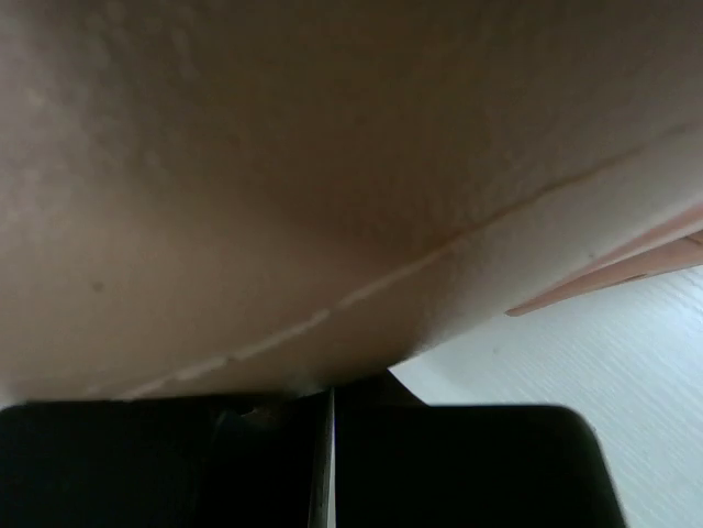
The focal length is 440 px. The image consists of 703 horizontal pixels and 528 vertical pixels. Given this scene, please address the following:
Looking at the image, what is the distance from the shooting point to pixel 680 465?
170 mm

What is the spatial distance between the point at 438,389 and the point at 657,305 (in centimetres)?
10.0

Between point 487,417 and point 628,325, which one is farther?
point 628,325

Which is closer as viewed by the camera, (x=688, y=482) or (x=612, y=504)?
(x=612, y=504)

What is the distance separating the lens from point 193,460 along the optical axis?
3.1cm

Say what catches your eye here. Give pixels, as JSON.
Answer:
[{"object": "pink shell", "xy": [330, 165]}]

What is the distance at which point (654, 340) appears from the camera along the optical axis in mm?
177

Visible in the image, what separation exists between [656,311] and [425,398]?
0.350ft

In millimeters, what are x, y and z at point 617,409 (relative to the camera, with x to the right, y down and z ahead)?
(111, 60, 180)

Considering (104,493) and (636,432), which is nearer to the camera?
(104,493)

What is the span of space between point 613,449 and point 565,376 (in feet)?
0.111

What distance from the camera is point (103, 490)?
30mm

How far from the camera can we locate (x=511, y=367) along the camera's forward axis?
7.78 inches

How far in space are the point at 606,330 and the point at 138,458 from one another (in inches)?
7.76

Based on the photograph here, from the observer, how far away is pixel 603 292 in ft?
0.609

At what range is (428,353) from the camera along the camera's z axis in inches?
8.41

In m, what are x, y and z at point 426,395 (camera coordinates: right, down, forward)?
(0.036, 0.063, 0.212)

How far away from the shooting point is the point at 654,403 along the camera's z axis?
0.175 m
